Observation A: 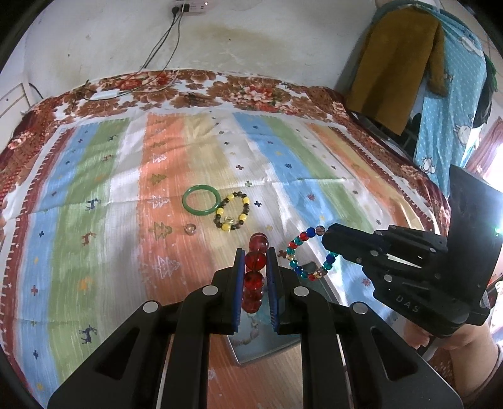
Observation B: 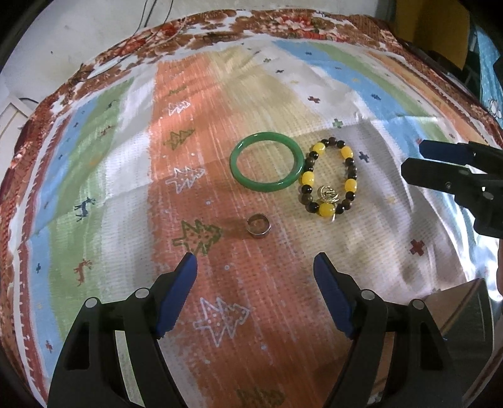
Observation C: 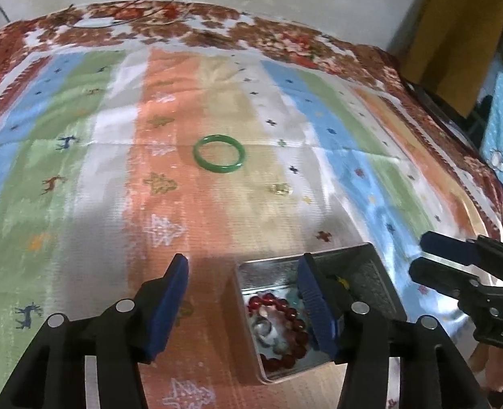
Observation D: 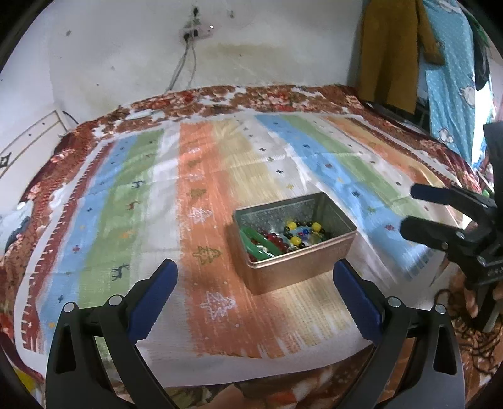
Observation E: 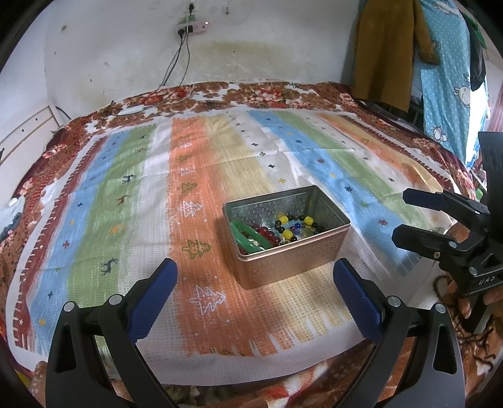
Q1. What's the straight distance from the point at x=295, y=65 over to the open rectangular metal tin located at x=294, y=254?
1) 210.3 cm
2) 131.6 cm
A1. 2

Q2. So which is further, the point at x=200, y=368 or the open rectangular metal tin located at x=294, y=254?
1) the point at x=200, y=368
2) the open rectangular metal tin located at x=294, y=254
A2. 2

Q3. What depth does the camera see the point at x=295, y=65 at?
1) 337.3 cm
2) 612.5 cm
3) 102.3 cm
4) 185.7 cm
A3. 3

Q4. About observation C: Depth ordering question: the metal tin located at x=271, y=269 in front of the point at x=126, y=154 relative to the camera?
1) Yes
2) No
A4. 1

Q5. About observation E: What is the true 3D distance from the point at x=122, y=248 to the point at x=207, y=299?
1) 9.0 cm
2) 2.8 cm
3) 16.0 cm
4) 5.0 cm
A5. 3

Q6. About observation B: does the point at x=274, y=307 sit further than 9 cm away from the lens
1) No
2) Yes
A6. 2

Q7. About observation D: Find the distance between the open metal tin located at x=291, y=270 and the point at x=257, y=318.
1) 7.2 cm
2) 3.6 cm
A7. 1

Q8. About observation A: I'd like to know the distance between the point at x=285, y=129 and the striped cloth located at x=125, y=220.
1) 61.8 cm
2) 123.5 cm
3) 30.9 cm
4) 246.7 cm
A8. 1

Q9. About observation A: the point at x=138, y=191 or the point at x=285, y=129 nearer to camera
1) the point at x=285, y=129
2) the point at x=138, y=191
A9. 2

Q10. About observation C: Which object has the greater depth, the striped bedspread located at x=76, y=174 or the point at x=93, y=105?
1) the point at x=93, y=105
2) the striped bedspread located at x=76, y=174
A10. 1

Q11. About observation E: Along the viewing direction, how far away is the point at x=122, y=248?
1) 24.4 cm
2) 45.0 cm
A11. 1

